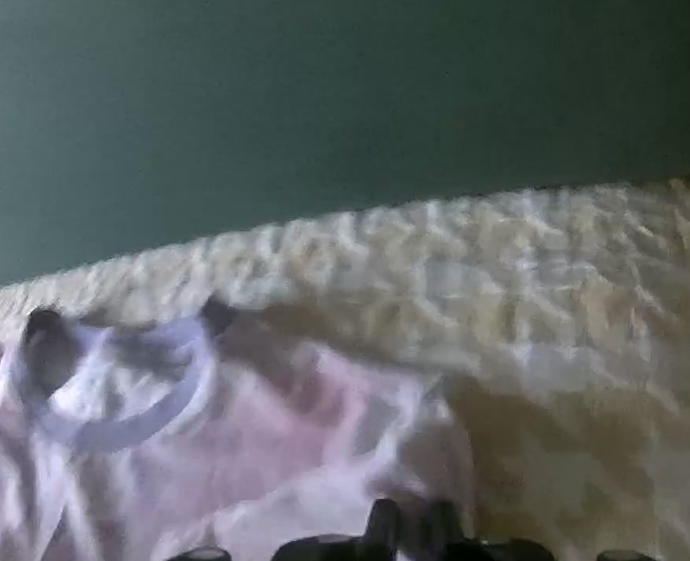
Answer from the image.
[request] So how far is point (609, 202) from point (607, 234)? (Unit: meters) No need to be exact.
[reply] approximately 0.02 m
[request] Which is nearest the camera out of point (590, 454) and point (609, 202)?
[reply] point (590, 454)
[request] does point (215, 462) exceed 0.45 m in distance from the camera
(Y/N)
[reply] N
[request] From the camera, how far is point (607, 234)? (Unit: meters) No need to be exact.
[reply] approximately 0.21 m
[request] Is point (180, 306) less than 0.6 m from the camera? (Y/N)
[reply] Y
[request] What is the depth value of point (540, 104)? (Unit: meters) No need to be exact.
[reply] approximately 0.22 m
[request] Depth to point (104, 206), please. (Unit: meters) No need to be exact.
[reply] approximately 0.31 m
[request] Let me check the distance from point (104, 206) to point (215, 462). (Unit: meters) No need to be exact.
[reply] approximately 0.18 m
